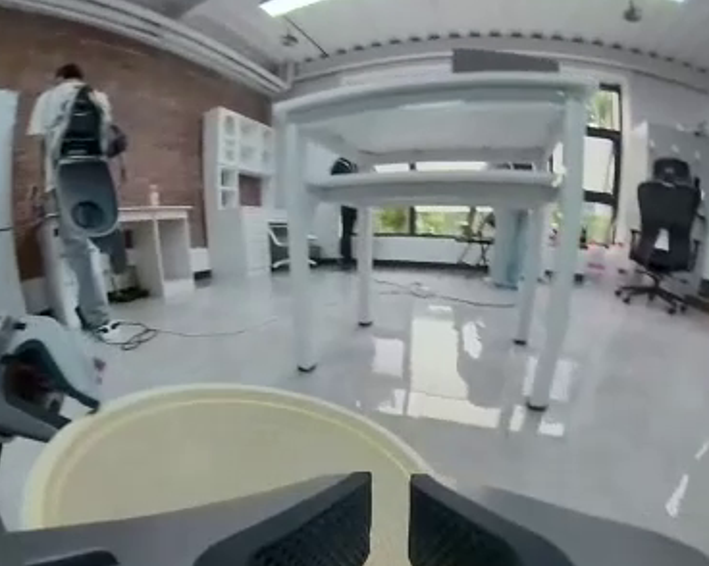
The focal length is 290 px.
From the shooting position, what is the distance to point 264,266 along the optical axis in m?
3.479

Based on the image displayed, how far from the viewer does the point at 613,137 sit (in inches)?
107.43

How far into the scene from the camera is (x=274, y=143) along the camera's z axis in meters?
3.970

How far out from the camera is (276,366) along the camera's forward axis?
37.10 inches

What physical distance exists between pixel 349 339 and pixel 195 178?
10.187 ft

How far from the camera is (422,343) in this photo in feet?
3.639

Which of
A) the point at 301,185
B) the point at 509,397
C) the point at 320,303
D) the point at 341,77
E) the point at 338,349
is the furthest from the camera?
the point at 341,77

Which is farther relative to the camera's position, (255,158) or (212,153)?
(255,158)

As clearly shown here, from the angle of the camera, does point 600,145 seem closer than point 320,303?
No

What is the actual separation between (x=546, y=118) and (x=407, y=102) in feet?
1.220

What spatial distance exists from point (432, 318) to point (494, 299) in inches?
28.52

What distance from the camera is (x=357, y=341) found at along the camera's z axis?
1.161 metres

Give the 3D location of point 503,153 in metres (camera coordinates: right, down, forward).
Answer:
(0.546, -0.511, 1.001)

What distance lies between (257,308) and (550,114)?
1.671 meters

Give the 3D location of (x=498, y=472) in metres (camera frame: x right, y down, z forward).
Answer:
(0.263, 0.346, 0.424)

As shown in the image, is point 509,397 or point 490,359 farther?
point 490,359

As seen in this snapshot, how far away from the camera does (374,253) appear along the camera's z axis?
13.271ft

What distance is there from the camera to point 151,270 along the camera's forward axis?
2.414 meters

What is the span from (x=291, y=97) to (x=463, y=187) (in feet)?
14.327

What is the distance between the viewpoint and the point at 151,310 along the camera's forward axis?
1.876 meters

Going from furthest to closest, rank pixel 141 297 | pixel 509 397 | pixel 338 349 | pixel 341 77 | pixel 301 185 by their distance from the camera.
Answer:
pixel 341 77, pixel 141 297, pixel 338 349, pixel 301 185, pixel 509 397

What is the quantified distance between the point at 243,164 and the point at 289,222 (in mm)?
3203

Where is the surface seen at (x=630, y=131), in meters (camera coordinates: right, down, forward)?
(3.140, -1.971, 2.462)
